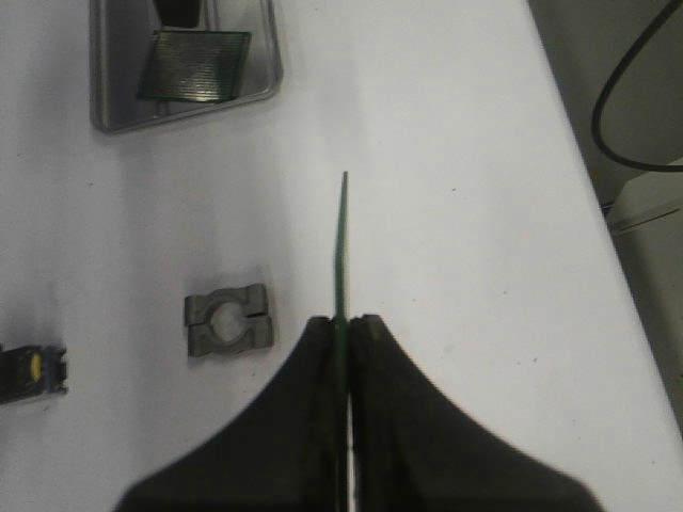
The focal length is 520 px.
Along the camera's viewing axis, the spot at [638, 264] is 73.1 cm out.
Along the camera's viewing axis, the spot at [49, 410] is 33.6 cm out.
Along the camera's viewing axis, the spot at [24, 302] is 36.0 cm out.
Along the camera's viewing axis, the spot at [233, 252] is 35.0 cm out.
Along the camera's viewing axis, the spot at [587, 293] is 31.1 cm out.
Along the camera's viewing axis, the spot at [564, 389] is 29.9 cm out.
